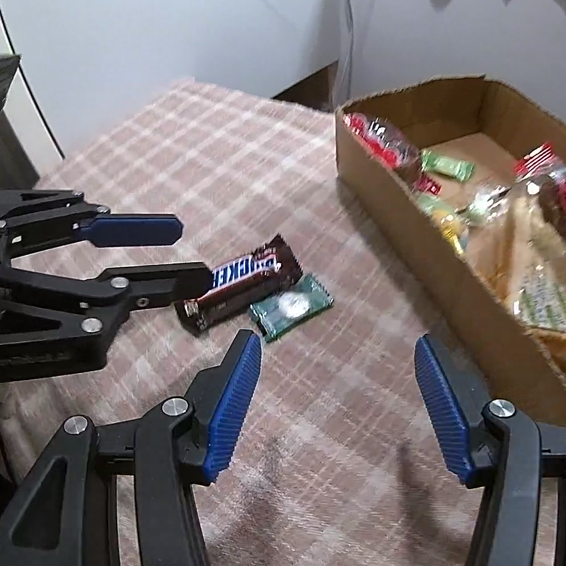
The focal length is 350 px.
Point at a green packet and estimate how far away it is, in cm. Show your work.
Location: (280, 313)
Edge pixels: (258, 325), (323, 286)
Size in the image = √((323 - 258)² + (325 - 286)²) = 76 px
Actual size ≈ 4.6 cm
Distance = focal length · actual size / size in the image = 350 · 4.6 / 76 = 21.2 cm
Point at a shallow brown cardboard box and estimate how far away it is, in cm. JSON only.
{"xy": [482, 120], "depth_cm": 30.4}
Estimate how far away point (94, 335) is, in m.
0.094
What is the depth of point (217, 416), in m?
0.074
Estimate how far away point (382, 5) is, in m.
0.587
